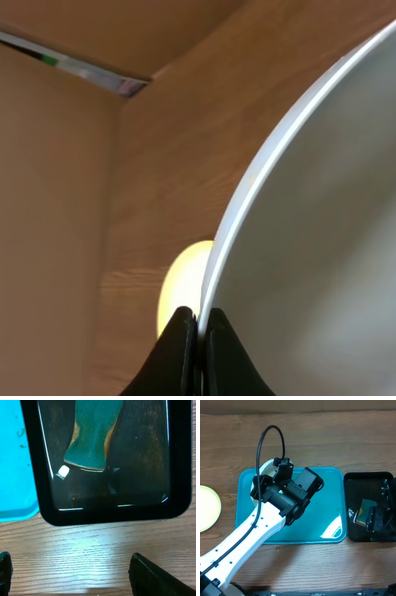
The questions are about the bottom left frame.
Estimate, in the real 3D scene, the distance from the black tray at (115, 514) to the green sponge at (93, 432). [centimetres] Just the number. 11.5
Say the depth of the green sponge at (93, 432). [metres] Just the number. 0.220
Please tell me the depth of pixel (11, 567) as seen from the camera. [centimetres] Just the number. 8.9
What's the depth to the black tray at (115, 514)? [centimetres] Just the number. 26.1
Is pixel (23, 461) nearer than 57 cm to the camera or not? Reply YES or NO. YES
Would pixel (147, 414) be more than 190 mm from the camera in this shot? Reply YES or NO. YES
